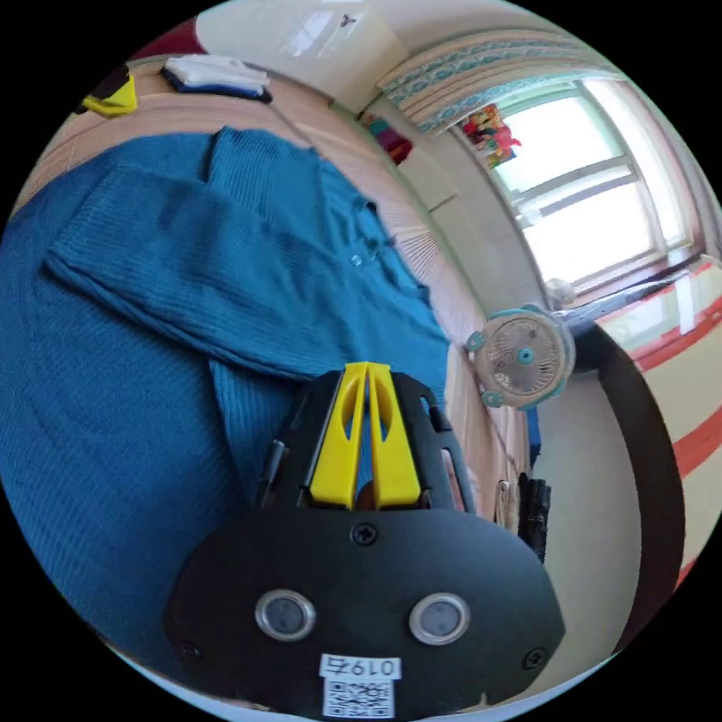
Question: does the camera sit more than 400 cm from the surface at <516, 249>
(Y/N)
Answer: N

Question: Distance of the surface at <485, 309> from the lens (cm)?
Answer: 224.2

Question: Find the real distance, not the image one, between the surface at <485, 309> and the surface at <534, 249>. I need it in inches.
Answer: 37.4

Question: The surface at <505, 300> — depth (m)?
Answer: 2.113

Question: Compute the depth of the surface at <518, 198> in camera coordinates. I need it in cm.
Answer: 154.1

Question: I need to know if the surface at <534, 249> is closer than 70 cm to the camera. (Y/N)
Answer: N

